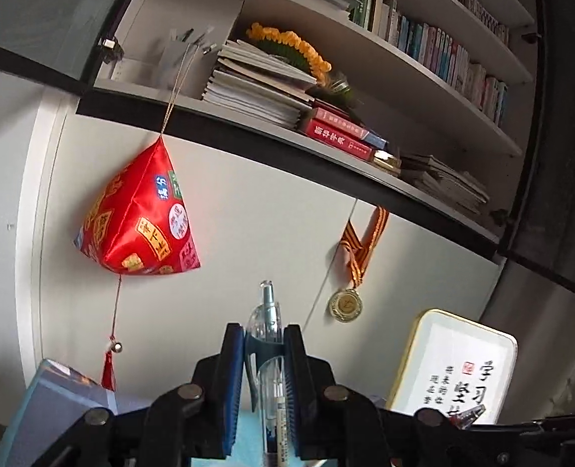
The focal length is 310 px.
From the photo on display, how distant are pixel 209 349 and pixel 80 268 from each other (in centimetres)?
28.5

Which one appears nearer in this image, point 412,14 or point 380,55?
point 380,55

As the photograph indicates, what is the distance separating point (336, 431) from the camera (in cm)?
6.8

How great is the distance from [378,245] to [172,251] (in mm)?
380

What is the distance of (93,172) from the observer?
0.41 metres

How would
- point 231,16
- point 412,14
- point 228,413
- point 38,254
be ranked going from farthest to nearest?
point 412,14
point 231,16
point 38,254
point 228,413

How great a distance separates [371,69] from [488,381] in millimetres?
671

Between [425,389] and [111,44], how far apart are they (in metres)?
0.67

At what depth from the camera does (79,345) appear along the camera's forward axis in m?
0.47

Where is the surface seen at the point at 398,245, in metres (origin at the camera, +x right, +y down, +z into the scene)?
(0.224, 0.022, 0.590)

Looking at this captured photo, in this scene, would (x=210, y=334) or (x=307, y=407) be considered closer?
(x=307, y=407)

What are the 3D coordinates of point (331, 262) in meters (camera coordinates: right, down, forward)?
(0.082, 0.052, 0.559)

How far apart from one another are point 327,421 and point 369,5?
84.6cm

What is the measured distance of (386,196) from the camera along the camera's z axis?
579 mm

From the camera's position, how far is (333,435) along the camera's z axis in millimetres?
67

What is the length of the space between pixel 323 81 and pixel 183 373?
0.68m

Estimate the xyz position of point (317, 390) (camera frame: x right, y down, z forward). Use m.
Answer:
(0.009, 0.045, 0.080)

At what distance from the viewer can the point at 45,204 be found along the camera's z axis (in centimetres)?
39.4

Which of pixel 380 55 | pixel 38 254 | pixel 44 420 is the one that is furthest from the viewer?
pixel 380 55

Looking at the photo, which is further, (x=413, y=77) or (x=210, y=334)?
(x=413, y=77)

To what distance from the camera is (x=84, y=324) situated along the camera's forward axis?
46.2cm

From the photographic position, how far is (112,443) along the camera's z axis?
5.4cm

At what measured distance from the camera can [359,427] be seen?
6.3 cm
